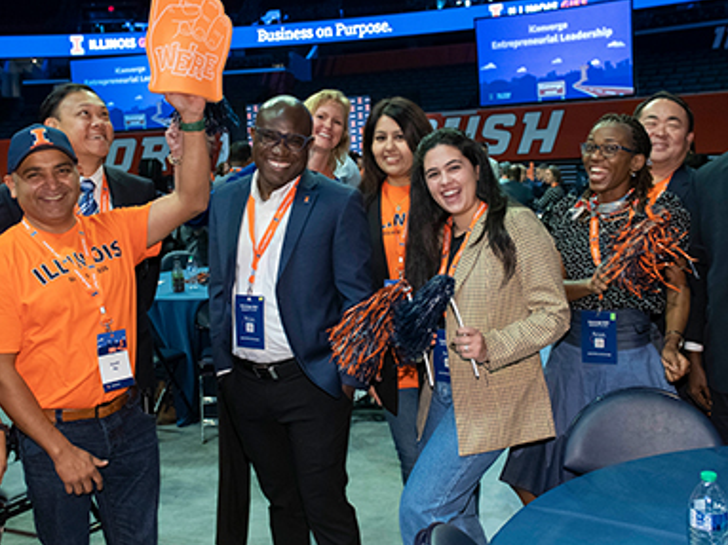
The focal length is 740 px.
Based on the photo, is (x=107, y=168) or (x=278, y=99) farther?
(x=107, y=168)

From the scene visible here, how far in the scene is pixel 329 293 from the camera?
2.56 meters

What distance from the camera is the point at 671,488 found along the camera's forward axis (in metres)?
1.93

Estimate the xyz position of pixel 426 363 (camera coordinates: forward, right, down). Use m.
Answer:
(2.48, 0.21, 0.30)

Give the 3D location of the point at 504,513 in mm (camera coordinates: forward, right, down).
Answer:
(3854, 725, 1244)

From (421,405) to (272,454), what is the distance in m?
0.56

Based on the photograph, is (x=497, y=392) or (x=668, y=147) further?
(x=668, y=147)

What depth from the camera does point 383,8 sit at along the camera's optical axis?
23308mm

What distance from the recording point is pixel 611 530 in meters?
1.72

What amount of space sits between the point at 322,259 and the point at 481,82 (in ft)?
45.3

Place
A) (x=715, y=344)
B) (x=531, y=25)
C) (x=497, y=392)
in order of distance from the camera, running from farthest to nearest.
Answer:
(x=531, y=25), (x=715, y=344), (x=497, y=392)

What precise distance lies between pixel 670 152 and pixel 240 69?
66.0 ft

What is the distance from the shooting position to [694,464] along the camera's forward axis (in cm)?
209

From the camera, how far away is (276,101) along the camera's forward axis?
2.55 m

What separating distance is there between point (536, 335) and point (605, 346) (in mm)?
652

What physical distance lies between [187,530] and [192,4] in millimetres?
2584

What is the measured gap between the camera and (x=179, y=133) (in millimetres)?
2368

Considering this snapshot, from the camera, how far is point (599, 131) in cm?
286

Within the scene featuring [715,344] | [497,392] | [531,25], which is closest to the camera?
[497,392]

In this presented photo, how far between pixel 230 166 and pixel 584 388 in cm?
454

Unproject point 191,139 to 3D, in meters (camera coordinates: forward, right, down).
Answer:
(2.34, -0.55, -0.43)

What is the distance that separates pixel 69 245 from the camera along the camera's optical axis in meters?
2.19
